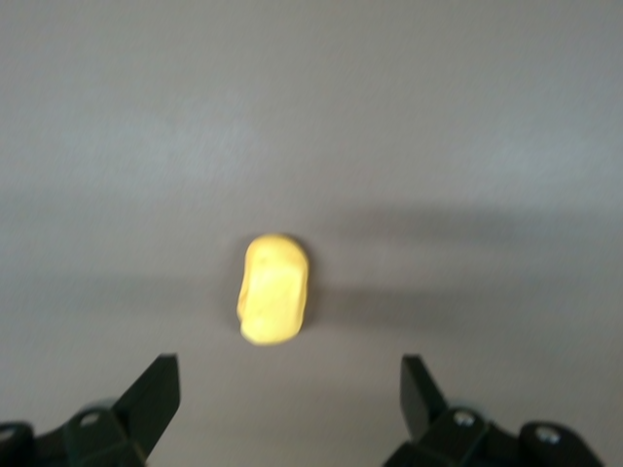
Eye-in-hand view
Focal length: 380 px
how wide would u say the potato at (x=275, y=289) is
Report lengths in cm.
Roughly 5.1 centimetres.

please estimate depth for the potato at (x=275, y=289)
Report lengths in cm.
Roughly 28.4 centimetres.

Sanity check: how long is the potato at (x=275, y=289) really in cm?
Roughly 8.4 centimetres.

